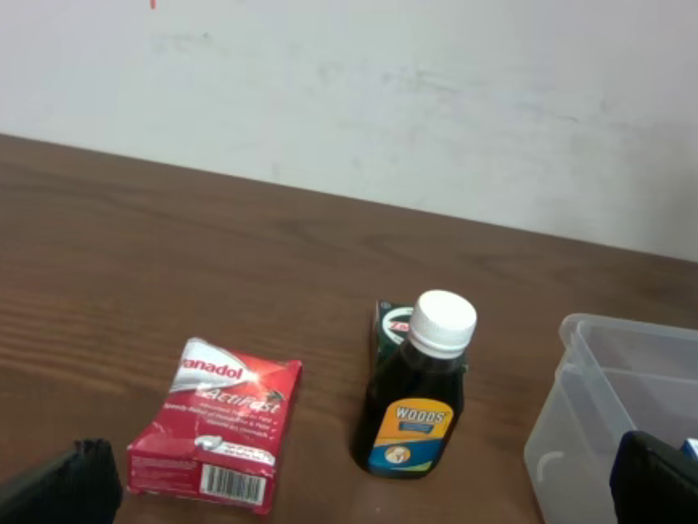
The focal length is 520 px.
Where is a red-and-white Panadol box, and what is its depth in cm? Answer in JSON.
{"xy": [205, 452], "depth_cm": 24.6}
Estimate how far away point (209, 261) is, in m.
0.447
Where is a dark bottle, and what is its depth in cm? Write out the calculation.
Location: (415, 389)
Edges: (378, 367), (461, 406)
Apparent size = √((461 - 378)² + (406 - 367)²) = 92 px
Actual size ≈ 4.7 cm
Distance = focal length · actual size / apparent size = 520 · 4.7 / 92 = 26.6 cm
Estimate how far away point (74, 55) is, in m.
0.527
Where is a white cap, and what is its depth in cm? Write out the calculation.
Location: (443, 319)
Edges: (431, 356), (452, 293)
Apparent size = √((452 - 431)² + (356 - 293)²) = 66 px
Actual size ≈ 3.2 cm
Distance = focal length · actual size / apparent size = 520 · 3.2 / 66 = 25.2 cm
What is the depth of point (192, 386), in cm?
27.2
